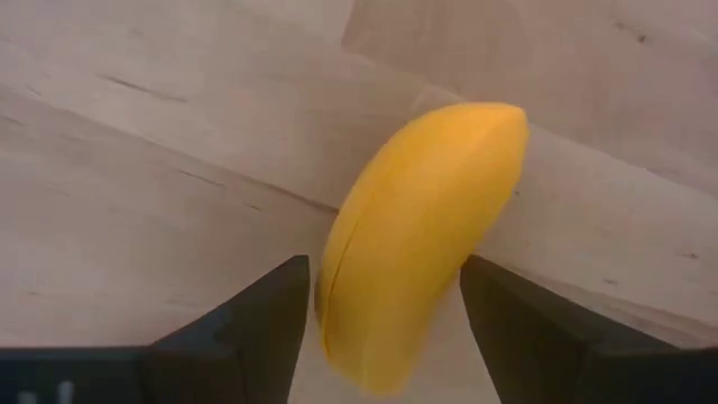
<question>What's the distance from my viewpoint to the spot at pixel [461, 239]? Answer in centimetres. Spell it out.</question>
<answer>ten centimetres</answer>
<question>Estimate the true distance between the spot at pixel [191, 113] and the spot at pixel [461, 239]. Answer in centimetres. Spell it out.</question>
<answer>nine centimetres</answer>
<question>Camera-to-spot at pixel [515, 177] range? Answer in centimetres. Spell it out.</question>
<answer>ten centimetres</answer>
<question>What's the camera's distance to the spot at pixel [711, 293]? Answer in centimetres. Spell it out.</question>
<answer>twelve centimetres</answer>
<question>Is the spot at pixel [191, 113] less than 6 centimetres from the camera?</question>
<answer>no</answer>
<question>What's the spatial distance between the spot at pixel [698, 313] and the spot at pixel [579, 233]? Answer in centimetres. Spell it out.</question>
<answer>five centimetres</answer>
